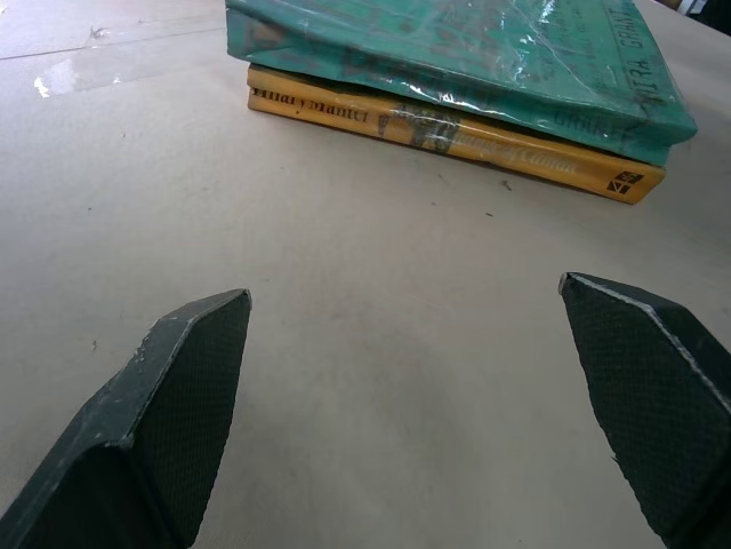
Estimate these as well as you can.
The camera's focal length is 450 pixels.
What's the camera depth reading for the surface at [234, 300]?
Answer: Roughly 9.3 cm
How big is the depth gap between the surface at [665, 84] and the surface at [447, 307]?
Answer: Roughly 7.3 cm
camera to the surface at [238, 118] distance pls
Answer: Roughly 23.6 cm
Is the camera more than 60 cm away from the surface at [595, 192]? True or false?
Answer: False
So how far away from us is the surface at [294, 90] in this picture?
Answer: Roughly 23.4 cm
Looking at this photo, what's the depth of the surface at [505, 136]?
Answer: Roughly 23.8 cm
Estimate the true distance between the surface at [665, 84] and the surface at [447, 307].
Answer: Roughly 19.4 cm
